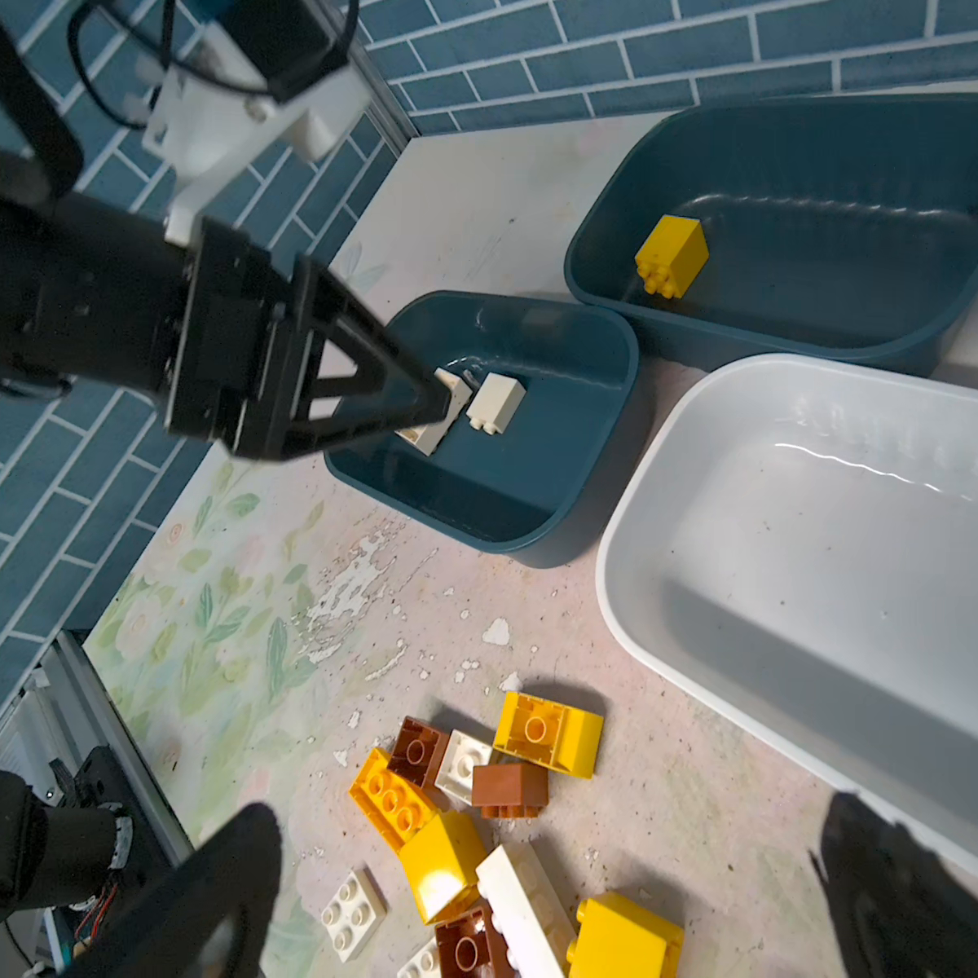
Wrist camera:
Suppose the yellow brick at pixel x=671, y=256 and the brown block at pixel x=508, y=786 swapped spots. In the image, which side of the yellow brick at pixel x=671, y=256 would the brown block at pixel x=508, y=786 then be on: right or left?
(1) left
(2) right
2
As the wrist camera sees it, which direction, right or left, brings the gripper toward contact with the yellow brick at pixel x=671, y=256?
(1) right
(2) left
1
